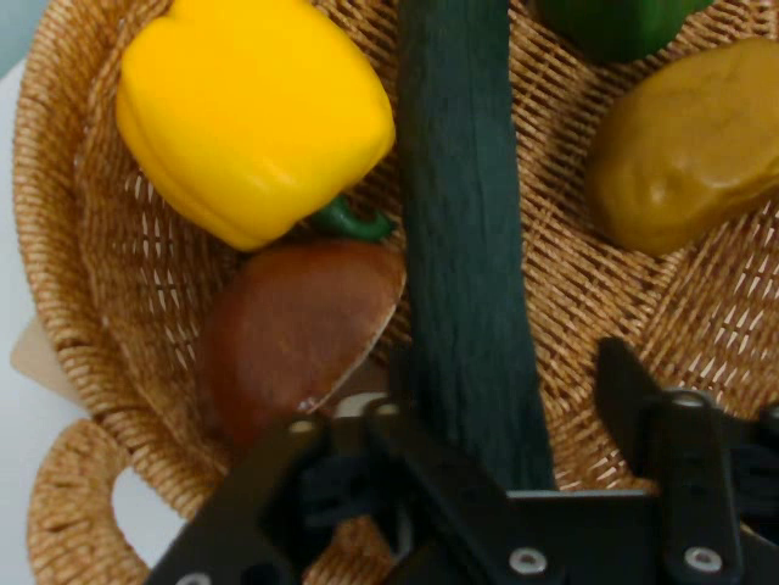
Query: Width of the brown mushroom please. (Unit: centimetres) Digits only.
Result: 7.0
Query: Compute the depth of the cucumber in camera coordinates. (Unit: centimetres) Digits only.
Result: 21.9
